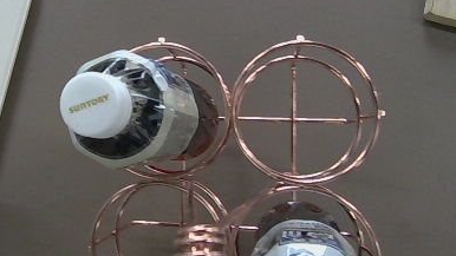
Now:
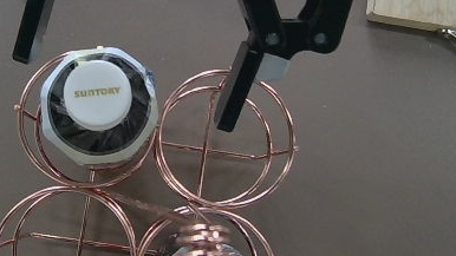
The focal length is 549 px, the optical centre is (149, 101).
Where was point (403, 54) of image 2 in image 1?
[455, 52]
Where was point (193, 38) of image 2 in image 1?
[265, 22]
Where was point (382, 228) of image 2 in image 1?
[425, 205]
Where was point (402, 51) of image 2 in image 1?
[454, 49]
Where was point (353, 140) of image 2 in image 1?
[405, 125]
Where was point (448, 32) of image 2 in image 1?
out of view
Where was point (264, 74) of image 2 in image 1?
moved
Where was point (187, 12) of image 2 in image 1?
out of view
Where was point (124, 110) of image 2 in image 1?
moved
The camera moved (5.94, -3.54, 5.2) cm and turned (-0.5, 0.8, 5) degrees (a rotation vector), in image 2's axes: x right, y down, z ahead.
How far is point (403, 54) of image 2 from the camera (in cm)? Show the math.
Match in image 1: (455, 52)
Lens distortion: small
Corrected for the turn = (455, 52) rotated by (0.5, -0.8, -5) degrees = (440, 22)
Parallax in x = 440 - 403 = 37 px
Pixels from centre = 440 - 149 = 291 px
Depth = (focal length * move right - pixels from centre * move ahead) / parallax = (549 * 5.94 - 291 * 5.2) / 37 = (3261.06 - 1513.2) / 37 = 1747.86 / 37 = 47.2 cm
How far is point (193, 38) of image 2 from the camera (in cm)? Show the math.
Match in image 1: (265, 22)
Lens distortion: small
Corrected for the turn = (265, 22) rotated by (0.5, -0.8, -5) degrees = (250, 8)
Parallax in x = 250 - 193 = 57 px
Pixels from centre = 250 - 149 = 101 px
Depth = (focal length * move right - pixels from centre * move ahead) / parallax = (549 * 5.94 - 101 * 5.2) / 57 = (3261.06 - 525.2) / 57 = 2735.86 / 57 = 48.0 cm
